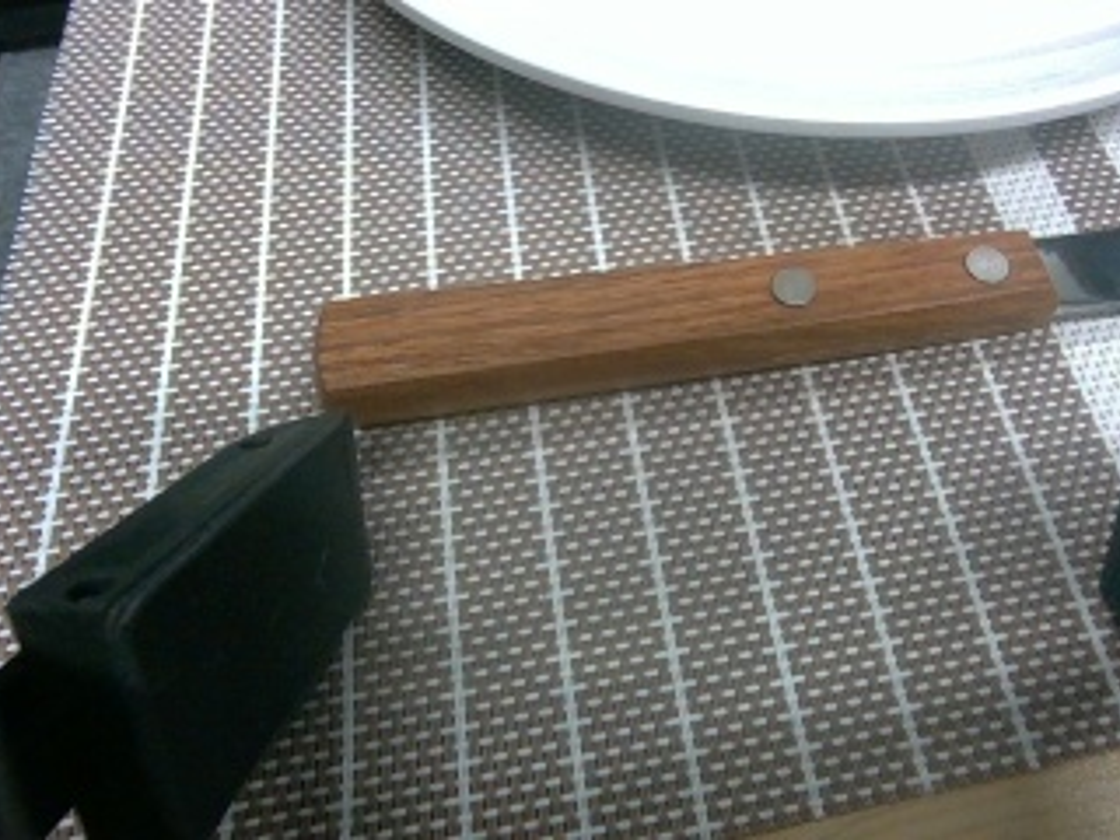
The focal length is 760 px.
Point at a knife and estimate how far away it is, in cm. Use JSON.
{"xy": [677, 323], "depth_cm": 9.9}
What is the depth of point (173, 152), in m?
0.12
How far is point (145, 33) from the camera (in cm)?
13.7
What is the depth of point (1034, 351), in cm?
11.0
